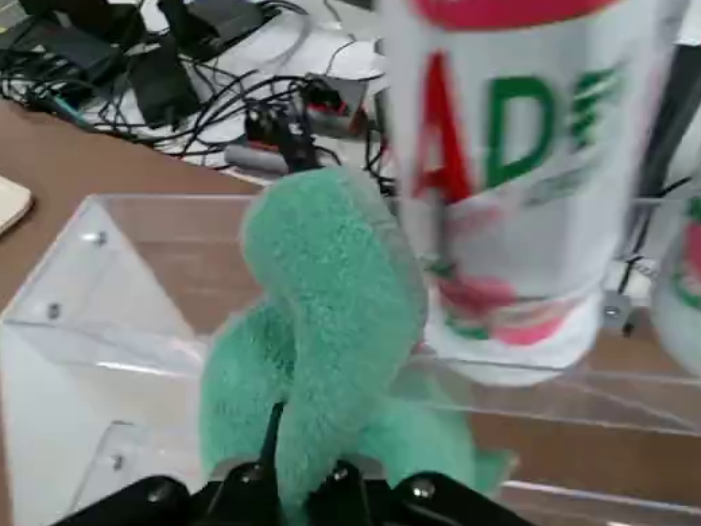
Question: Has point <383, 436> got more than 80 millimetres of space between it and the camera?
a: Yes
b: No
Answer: a

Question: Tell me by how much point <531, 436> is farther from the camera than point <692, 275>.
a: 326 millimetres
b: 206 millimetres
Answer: b

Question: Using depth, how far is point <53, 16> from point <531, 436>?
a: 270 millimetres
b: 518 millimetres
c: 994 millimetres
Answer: c

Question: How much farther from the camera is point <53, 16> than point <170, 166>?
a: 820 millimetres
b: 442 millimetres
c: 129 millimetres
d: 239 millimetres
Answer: d

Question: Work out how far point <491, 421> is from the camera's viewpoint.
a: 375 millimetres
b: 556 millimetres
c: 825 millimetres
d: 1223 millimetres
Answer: a

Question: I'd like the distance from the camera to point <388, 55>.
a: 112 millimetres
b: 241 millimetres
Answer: a

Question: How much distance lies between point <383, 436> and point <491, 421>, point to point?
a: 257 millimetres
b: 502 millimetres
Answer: a

